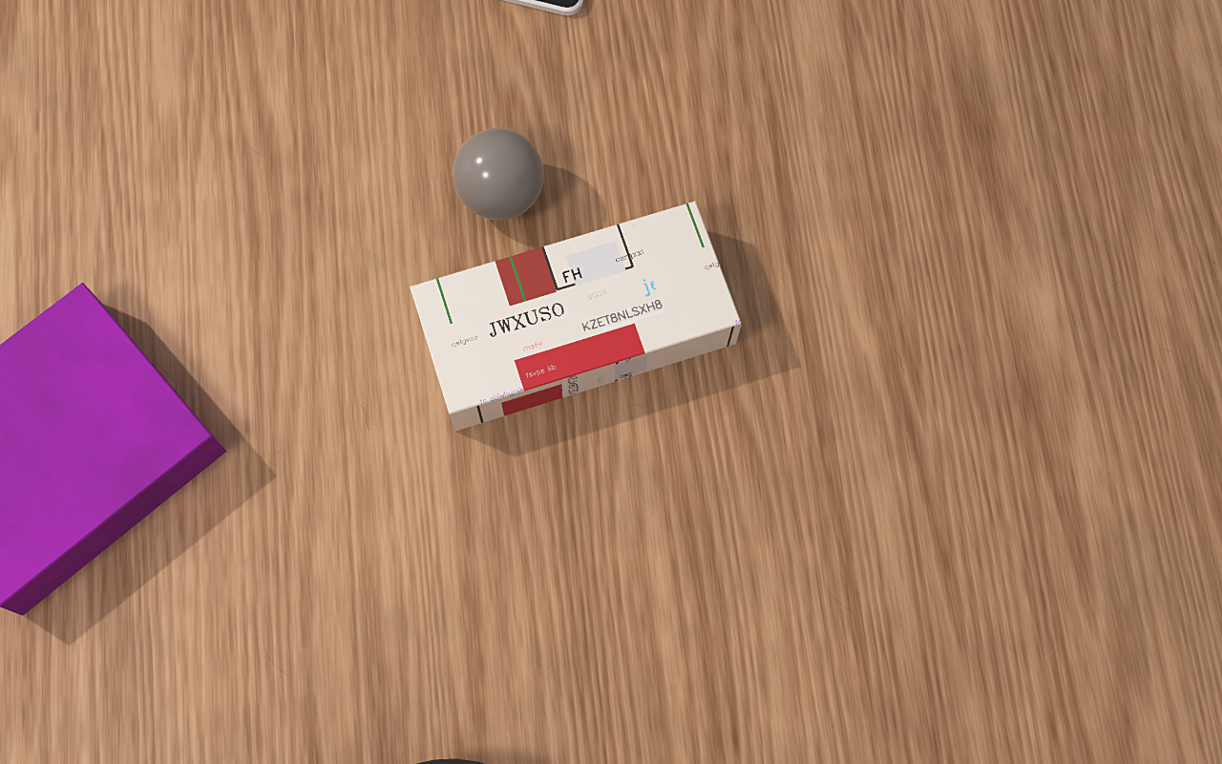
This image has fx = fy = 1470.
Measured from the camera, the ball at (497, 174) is 34.7 inches away.
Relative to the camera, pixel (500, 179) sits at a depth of 34.7 inches.
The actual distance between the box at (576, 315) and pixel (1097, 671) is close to 14.5 inches.
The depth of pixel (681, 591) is 34.0 inches.
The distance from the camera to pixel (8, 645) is 33.4 inches.
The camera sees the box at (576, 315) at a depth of 34.3 inches.
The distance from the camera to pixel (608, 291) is 34.5 inches.
